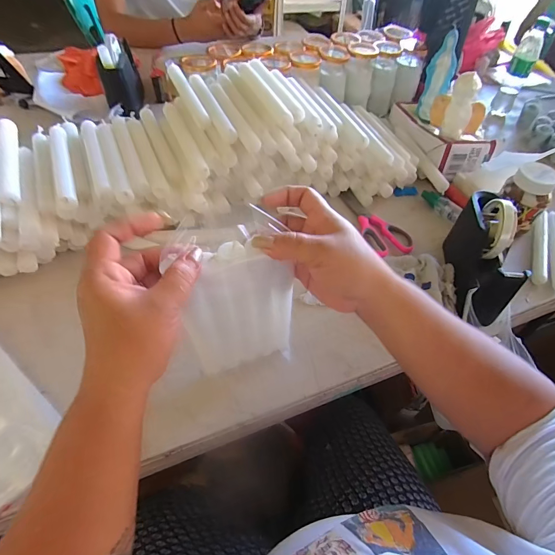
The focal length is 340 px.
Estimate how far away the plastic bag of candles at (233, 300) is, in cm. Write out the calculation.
Edges: (233, 208), (233, 368)
Actual size ≈ 16.3 cm
Size in pixels = 368 − 208 = 160 px
Distance = focal length × actual size ÷ size in pixels = 340 × 16.3 ÷ 160 = 34.6 cm
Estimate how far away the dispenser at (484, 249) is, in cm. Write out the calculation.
Edges: (472, 195), (496, 320)
Actual size ≈ 18.3 cm
Size in pixels = √((496 − 472)² + (320 − 195)²) = 127 px
Distance = focal length × actual size ÷ size in pixels = 340 × 18.3 ÷ 127 = 49.0 cm
